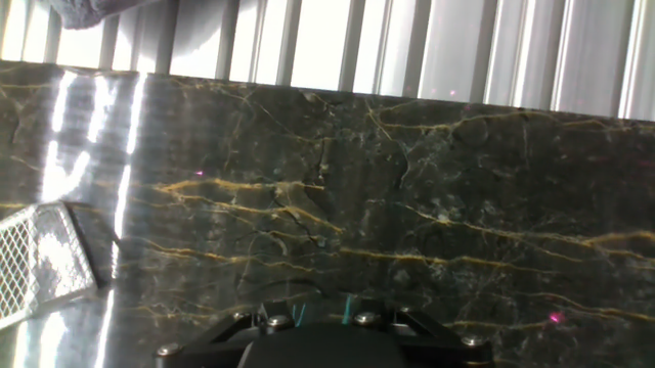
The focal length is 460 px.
Prompt: Estimate depth: the spot at pixel (239,85). I need it in cm. Leave out the unit.
Response: 29.3

Prompt: Estimate depth: the spot at pixel (89,63). I need it in cm. Leave out the unit.
Response: 30.4

Prompt: Estimate depth: the spot at pixel (480,93). I need it in cm. Leave out the unit.
Response: 27.8

Prompt: Estimate depth: the spot at pixel (349,55). I need it in cm. Leave out the unit.
Response: 28.7

